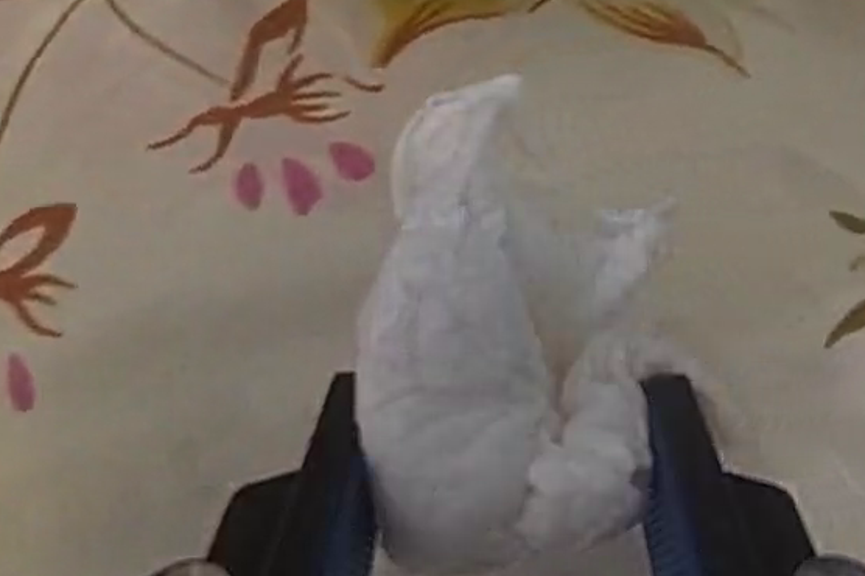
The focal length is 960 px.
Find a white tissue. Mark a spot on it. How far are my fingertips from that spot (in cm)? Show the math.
Where the fingertips would meet: at (505, 415), depth ≈ 13.1 cm
White tissue: at (511, 349), depth ≈ 10.7 cm
Forward = object depth − fingertip depth = 10.7 − 13.1 = -2.4 cm
Right of the fingertips ≈ 0.1 cm
Down from the fingertips ≈ -1.4 cm
Total distance = √(forward² + right² + down²) = √((-2.4)² + 0.1² + (-1.4)²) = 2.8 cm
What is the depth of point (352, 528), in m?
0.094
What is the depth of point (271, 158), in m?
0.177
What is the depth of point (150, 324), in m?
0.151
